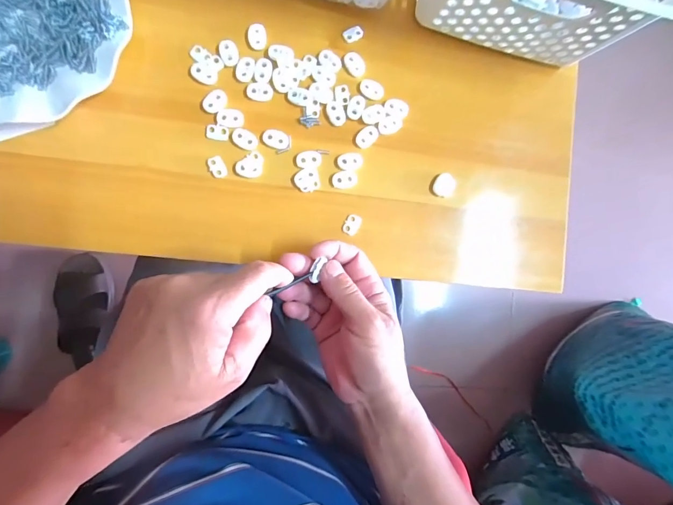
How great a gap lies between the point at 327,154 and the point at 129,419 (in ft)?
0.837

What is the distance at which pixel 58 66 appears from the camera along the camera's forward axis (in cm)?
31.2

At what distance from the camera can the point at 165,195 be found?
0.329 meters

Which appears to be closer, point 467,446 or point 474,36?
point 474,36

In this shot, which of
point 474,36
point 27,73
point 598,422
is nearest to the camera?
point 27,73

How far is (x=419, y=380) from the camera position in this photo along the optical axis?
0.980 metres

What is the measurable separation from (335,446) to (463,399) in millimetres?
621

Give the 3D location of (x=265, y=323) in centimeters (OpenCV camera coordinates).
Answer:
(-4.9, 4.9, 26.2)

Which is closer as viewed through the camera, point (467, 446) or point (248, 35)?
point (248, 35)

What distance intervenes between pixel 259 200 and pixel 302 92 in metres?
0.107

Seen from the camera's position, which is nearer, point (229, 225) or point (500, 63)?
point (229, 225)

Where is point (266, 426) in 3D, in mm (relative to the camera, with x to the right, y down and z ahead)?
(-74, 183, 398)

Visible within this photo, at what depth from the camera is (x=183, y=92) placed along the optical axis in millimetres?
335

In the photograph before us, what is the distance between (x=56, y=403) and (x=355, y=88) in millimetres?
334

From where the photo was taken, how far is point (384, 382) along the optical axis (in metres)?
0.285

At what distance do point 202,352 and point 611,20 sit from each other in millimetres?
396

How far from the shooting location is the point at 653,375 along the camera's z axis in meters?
0.645

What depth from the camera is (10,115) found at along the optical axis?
0.297 meters

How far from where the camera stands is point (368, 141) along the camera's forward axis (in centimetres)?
35.7

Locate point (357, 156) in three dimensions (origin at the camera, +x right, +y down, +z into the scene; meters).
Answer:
(0.020, -0.091, 0.355)

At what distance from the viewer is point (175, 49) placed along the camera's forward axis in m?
0.338

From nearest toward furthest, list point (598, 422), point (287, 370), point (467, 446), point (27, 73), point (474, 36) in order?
point (27, 73), point (474, 36), point (287, 370), point (598, 422), point (467, 446)

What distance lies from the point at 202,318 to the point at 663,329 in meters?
0.870
